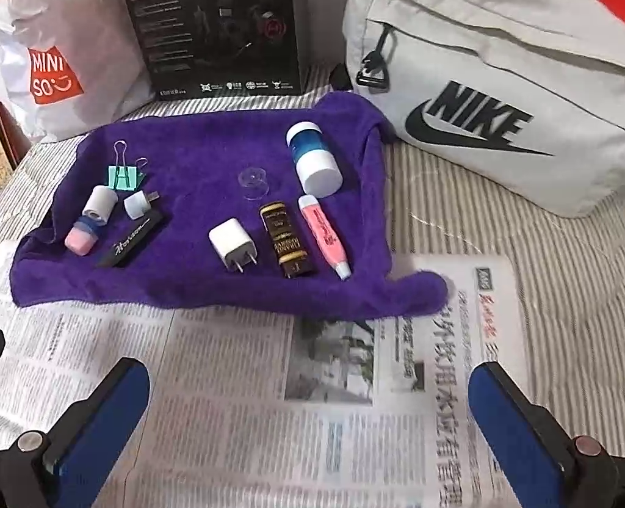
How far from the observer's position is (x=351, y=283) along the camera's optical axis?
0.251 m

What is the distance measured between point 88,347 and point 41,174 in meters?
0.307

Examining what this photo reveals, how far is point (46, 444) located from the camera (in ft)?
0.198

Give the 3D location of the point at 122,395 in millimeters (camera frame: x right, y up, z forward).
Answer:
(-52, -39, 88)

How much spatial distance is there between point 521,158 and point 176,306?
0.328m

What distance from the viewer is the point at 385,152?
0.383 m

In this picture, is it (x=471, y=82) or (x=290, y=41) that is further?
(x=290, y=41)

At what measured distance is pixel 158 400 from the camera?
0.805ft

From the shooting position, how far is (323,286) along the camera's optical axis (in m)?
0.252

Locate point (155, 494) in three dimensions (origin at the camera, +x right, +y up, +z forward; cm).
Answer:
(-10.6, -16.4, 20.1)

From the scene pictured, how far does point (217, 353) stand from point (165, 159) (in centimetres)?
24.1

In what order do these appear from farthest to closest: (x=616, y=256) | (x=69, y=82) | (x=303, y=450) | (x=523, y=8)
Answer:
(x=69, y=82) > (x=616, y=256) > (x=523, y=8) > (x=303, y=450)

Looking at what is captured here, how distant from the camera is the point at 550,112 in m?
0.259

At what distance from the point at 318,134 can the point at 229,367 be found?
0.225 m

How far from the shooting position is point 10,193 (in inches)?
16.01

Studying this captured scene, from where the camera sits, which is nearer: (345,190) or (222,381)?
(222,381)

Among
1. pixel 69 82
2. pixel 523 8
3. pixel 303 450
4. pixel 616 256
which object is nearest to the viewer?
pixel 303 450

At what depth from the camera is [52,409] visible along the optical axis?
0.774 ft

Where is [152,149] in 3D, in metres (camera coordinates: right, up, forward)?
(-0.186, 0.122, 0.399)

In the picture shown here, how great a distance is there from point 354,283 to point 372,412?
0.089 meters

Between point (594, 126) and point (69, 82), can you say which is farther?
point (69, 82)

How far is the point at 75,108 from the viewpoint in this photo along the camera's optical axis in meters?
0.400

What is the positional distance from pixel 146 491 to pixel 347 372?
6.63 inches
